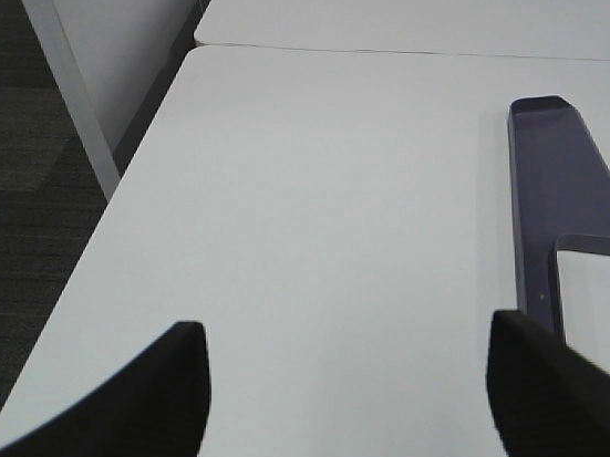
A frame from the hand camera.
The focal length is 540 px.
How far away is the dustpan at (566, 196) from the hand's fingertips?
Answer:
42.3 centimeters
